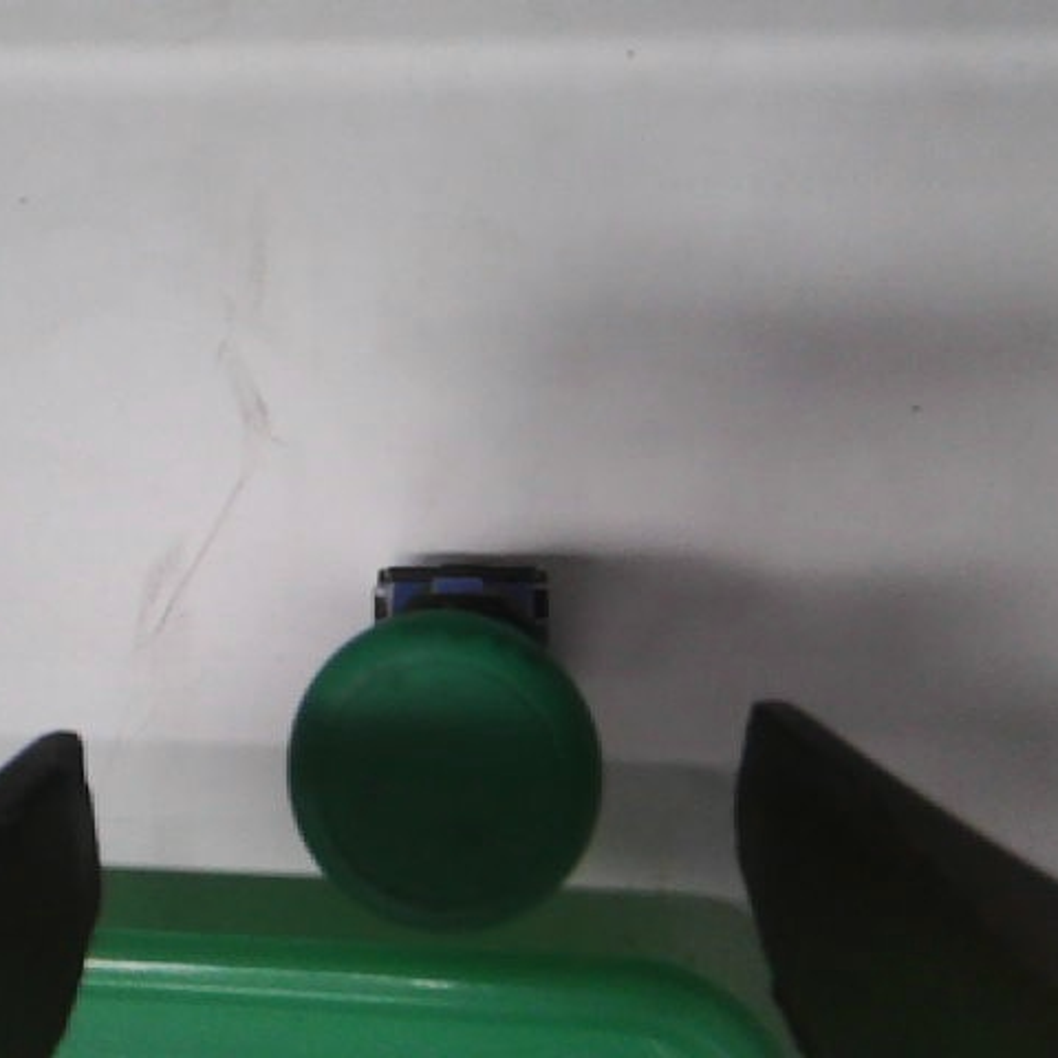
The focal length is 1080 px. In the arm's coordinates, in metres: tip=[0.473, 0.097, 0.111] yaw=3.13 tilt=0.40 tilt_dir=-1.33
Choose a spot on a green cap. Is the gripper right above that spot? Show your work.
Green cap: pixel (448, 763)
Where the gripper would land: (445, 769)
Gap right in the picture ≈ 0.000 m
Gap up in the picture ≈ 0.000 m
Picture right, in the arm's axes = (cos(yaw), sin(yaw)) = (cos(3.13), sin(3.13)) = (-1.000, 0.012)
Picture up, in the arm's axes = (-sin(yaw), cos(yaw)) = (-0.012, -1.000)
Move = gap right * picture right + gap up * picture up = 0.000 * (-1.000, 0.012) + 0.000 * (-0.012, -1.000) = (0.000, 0.000) m
New position = tip + move = (0.473, 0.097) + (0.000, 0.000) = (0.473, 0.097) m
Distance to move = sqrt(0.000^2 + 0.000^2) = 0.000 m
Lined up (within 0.02 m)? 0.000 < 0.02, so yes
